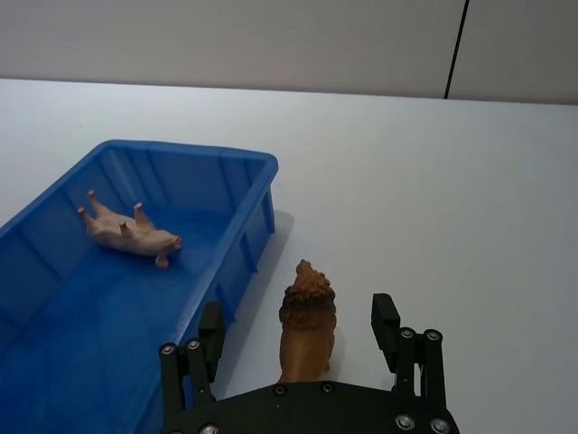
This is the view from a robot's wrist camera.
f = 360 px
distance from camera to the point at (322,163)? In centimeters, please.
approx. 40 centimeters

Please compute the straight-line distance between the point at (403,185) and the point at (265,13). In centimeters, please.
approx. 31 centimeters

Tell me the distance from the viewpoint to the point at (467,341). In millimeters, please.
approx. 242 millimeters

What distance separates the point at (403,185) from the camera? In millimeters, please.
approx. 361 millimeters

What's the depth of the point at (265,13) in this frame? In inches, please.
approx. 19 inches

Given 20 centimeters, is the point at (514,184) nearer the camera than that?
no

